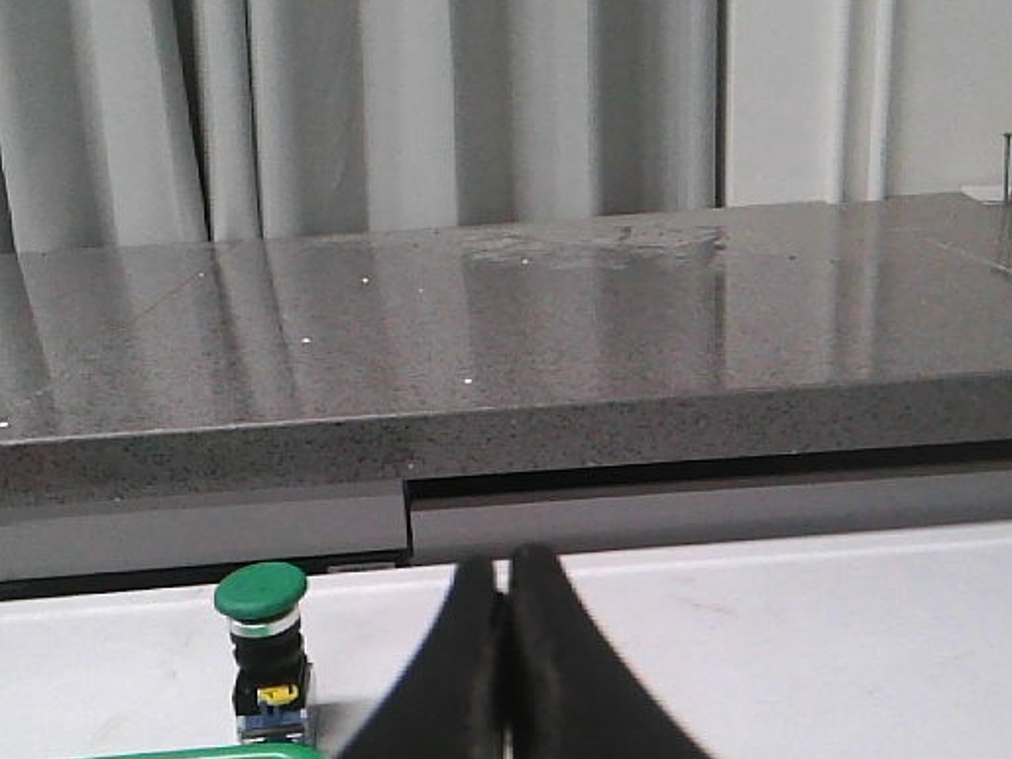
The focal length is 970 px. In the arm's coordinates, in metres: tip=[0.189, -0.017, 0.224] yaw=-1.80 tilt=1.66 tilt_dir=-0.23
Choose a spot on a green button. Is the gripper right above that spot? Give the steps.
Green button: pixel (260, 590)
Where the gripper would land: below the image
Offset right in the image: about -0.113 m
Offset up in the image: about 0.257 m
Image right, in the arm's axes = (cos(yaw), sin(yaw)) = (cos(-1.80), sin(-1.80)) = (-0.227, -0.974)
Image up, in the arm's axes = (-sin(yaw), cos(yaw)) = (0.974, -0.227)
Move = offset right * image right + offset up * image up = -0.113 * (-0.227, -0.974) + 0.257 * (0.974, -0.227) = (0.276, 0.052) m
Goal = tip + move = (0.189, -0.017) + (0.276, 0.052) = (0.465, 0.035) m
Distance to move = sqrt(0.276^2 + 0.052^2) = 0.281 m
Lined up (within 0.02 m)? 0.281 >= 0.02, so no
